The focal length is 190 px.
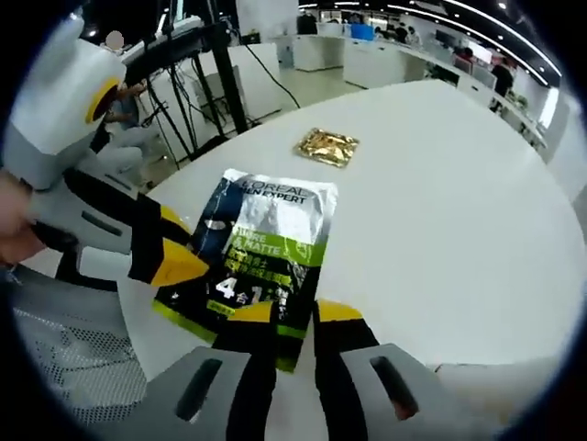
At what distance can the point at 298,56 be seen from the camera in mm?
2499

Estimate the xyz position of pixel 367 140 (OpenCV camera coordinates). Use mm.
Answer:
(93, -100, 224)

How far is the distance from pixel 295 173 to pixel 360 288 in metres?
0.129

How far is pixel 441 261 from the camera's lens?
0.129m

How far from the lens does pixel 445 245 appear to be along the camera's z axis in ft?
0.446

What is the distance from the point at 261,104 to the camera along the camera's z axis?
5.443ft

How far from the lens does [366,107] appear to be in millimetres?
282

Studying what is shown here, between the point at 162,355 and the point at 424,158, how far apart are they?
0.350 meters

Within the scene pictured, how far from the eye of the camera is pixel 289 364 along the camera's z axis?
0.329 ft

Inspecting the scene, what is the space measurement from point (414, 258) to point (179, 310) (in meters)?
0.196

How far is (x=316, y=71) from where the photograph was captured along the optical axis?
2.660 meters

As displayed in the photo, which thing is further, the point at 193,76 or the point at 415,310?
the point at 193,76

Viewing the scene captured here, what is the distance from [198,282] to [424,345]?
0.181 meters

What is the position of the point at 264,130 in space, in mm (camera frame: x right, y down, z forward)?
(-43, -122, 252)

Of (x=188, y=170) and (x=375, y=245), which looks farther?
(x=188, y=170)

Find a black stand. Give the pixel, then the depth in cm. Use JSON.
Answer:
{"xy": [227, 73], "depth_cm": 34.9}

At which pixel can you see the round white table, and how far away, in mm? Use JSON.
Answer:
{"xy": [459, 211], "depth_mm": 154}

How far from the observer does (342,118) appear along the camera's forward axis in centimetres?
25.9

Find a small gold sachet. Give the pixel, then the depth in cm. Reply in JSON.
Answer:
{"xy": [327, 146], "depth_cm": 21.6}

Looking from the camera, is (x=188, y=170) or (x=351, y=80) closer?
(x=188, y=170)
